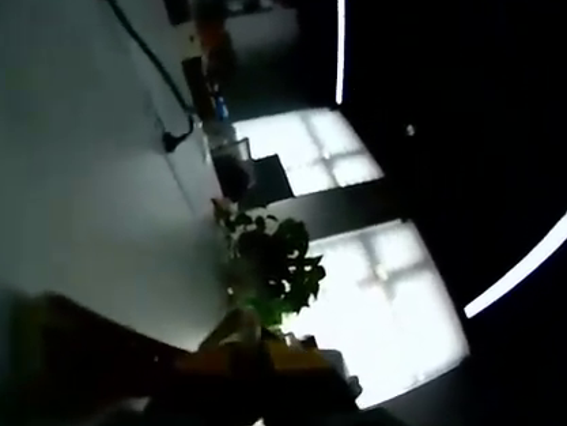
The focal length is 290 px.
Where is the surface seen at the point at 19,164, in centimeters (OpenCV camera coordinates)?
(-14.7, -2.9, 10.7)

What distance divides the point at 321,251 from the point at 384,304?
823 millimetres

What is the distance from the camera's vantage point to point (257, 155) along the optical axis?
12.070 ft

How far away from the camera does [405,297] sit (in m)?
2.488

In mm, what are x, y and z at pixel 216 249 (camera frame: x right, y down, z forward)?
(-205, 113, 857)

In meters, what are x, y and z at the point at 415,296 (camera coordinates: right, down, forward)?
(1.302, 0.794, 2.485)

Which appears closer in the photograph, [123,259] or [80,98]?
[80,98]

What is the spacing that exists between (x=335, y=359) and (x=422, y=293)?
260.4 cm

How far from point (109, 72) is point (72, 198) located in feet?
0.588

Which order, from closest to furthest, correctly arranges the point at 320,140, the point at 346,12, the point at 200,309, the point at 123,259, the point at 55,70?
the point at 55,70
the point at 123,259
the point at 200,309
the point at 346,12
the point at 320,140

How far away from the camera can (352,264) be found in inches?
107.46

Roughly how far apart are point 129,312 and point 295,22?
16.931ft

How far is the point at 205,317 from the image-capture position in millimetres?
501

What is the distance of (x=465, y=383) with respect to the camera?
1.902 meters

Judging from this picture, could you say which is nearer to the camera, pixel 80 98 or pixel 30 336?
pixel 30 336

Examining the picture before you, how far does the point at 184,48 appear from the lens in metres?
2.186

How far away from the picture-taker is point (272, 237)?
108.6 cm

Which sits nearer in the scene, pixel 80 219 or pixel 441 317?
pixel 80 219

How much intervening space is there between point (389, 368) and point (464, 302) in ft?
3.370

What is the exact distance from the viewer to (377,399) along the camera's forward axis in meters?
1.953

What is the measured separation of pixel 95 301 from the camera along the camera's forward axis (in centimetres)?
16.6

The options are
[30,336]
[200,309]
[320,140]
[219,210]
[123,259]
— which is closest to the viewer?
[30,336]

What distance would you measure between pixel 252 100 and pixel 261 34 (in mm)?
1192
